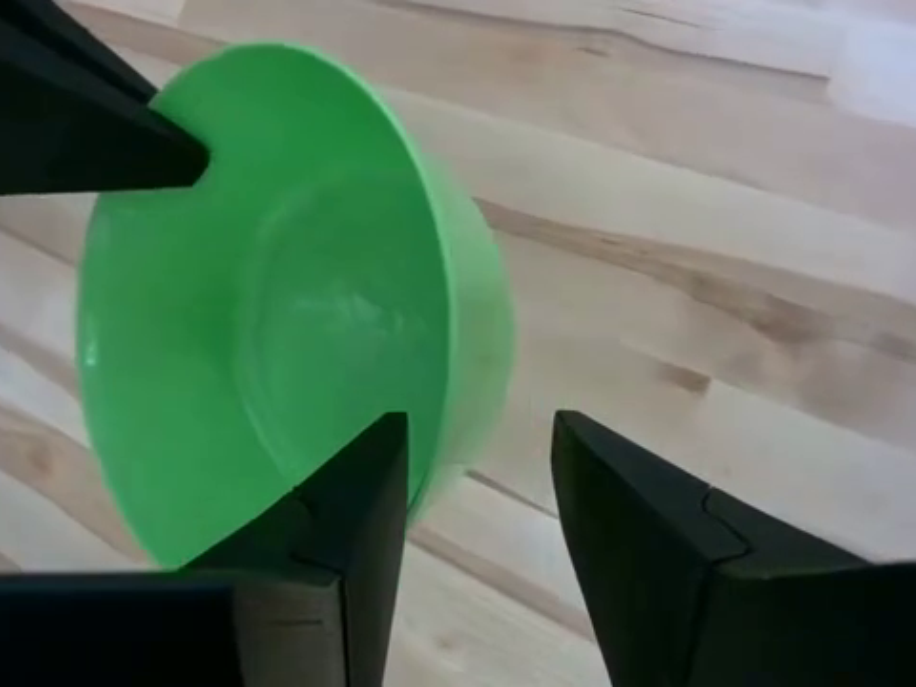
Which direction and how far sideways to align the fingertips with the bright green bowl at pixel (x=294, y=296)? -> Left: 5.3 cm
How far in the gripper's pointing direction does the bright green bowl at pixel (x=294, y=296) lie beyond the fingertips? -> Approx. 8.6 cm
